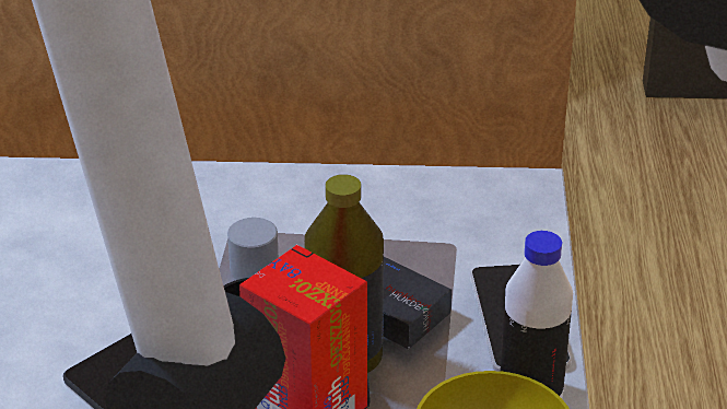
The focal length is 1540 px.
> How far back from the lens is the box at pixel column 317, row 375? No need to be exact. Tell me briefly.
The box at pixel column 317, row 375 sits about 117 centimeters away.
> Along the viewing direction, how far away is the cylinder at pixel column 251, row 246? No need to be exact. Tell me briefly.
Approximately 145 centimeters.
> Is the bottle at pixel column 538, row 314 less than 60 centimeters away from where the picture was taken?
No
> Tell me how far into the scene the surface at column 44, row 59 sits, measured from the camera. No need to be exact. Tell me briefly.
It's roughly 171 centimeters from the lens.
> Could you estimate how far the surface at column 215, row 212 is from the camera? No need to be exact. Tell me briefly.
Depth: 157 centimeters.
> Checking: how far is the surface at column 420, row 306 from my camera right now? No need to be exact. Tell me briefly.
The camera is 140 centimeters from the surface at column 420, row 306.
